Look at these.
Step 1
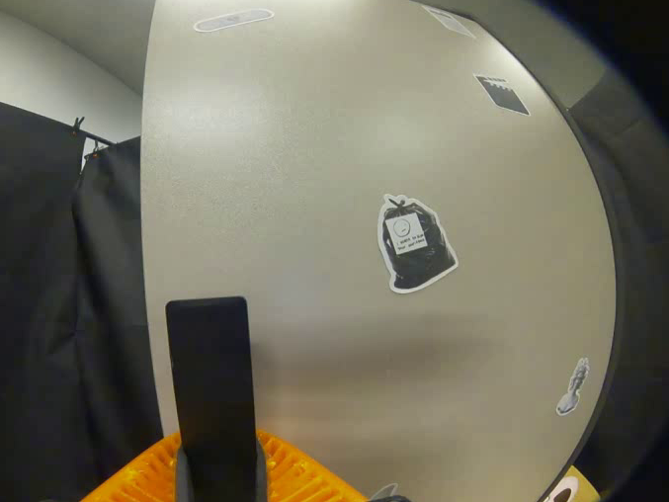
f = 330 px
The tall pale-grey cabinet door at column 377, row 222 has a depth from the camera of 17 cm.
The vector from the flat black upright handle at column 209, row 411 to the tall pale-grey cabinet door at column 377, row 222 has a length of 13 cm.
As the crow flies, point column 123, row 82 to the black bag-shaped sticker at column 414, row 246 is 236 cm.
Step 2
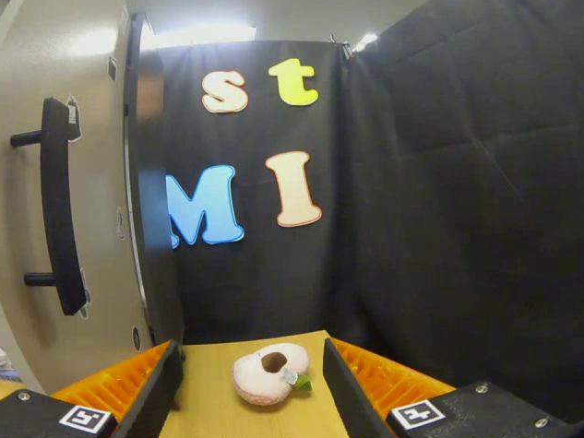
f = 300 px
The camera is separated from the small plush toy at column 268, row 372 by 58 cm.
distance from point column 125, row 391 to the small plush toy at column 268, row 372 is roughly 59 cm
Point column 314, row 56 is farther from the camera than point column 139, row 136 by 68 cm.
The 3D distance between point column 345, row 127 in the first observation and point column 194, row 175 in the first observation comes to 10 cm.
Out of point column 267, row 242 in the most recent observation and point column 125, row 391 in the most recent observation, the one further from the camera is point column 267, row 242 in the most recent observation.
